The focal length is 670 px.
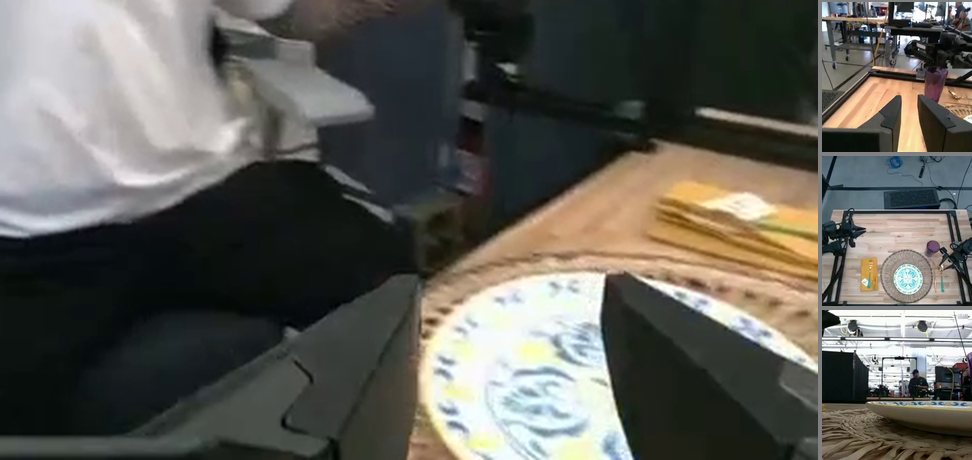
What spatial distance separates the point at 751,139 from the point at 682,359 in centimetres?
75.1

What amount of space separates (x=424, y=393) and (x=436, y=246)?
151mm

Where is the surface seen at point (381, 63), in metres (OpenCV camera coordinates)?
(-0.090, -0.561, 2.221)

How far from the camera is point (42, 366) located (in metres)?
0.599

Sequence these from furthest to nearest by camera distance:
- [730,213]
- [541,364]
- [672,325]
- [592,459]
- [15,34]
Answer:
[15,34] → [730,213] → [541,364] → [592,459] → [672,325]

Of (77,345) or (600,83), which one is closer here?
(77,345)

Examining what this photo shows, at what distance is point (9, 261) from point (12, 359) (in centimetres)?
8.7

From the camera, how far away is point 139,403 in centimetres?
60.6

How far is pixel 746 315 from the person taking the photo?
1.276 ft

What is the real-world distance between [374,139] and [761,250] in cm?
194.3

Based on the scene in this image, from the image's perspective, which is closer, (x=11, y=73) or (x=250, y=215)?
(x=11, y=73)

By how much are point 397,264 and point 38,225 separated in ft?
1.206

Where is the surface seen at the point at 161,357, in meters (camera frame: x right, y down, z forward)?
(-0.220, 0.114, 0.623)

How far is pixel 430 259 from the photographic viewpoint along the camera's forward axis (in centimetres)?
46.3

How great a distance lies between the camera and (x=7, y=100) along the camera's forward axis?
58.3 centimetres

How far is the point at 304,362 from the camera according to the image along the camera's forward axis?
7.5 centimetres

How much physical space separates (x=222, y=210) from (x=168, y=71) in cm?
15.3

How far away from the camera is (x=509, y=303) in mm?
408

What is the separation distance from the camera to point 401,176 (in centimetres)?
232.9

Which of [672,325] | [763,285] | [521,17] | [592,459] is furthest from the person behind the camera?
[521,17]

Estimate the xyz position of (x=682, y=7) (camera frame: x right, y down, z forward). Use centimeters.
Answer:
(29.7, -24.1, 69.4)

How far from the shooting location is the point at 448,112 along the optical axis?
2.083 meters

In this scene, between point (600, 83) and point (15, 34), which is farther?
point (600, 83)
